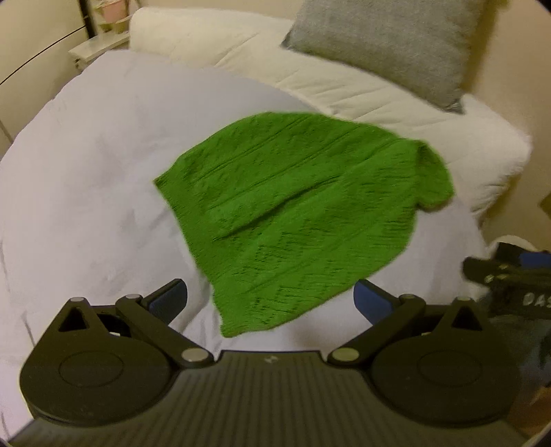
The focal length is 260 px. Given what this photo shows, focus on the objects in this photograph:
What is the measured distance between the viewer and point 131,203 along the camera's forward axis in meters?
0.417

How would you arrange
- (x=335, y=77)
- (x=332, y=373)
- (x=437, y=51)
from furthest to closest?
(x=335, y=77) > (x=437, y=51) > (x=332, y=373)

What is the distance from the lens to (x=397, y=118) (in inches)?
17.48

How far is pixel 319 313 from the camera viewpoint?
330 mm

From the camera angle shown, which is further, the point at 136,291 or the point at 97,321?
the point at 136,291

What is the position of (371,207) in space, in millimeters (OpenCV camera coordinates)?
(150, -24, 380)

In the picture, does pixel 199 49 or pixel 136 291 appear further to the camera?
pixel 199 49

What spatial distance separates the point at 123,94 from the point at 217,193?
17.72 inches

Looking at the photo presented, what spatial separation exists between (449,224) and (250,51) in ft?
1.963

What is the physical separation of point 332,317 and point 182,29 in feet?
2.973

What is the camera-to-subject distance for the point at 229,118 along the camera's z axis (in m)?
0.492

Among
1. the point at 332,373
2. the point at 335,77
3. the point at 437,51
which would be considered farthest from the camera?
the point at 335,77

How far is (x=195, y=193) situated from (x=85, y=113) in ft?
1.560

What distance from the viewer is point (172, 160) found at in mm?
456

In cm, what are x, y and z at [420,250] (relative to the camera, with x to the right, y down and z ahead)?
(22.8, 4.4, 35.6)

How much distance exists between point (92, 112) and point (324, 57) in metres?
0.608

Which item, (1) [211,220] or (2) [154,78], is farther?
(2) [154,78]

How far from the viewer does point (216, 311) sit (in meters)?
0.388

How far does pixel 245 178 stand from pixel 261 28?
1.438ft

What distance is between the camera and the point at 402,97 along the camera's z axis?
0.430 m

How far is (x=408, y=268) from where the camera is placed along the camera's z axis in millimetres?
345

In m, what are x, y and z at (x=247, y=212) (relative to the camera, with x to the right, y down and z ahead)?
(-0.043, -0.017, 0.407)

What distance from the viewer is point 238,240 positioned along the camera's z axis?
41.4 centimetres
